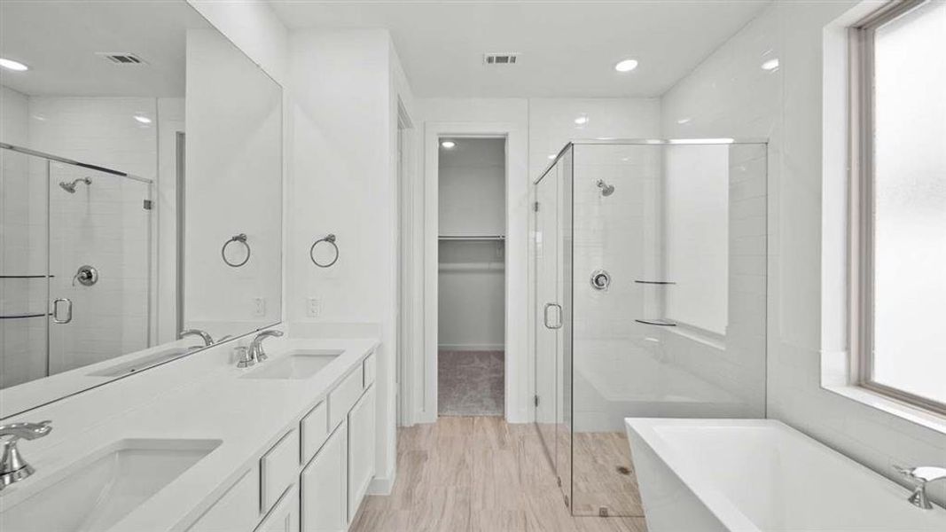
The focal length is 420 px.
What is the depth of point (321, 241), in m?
2.401
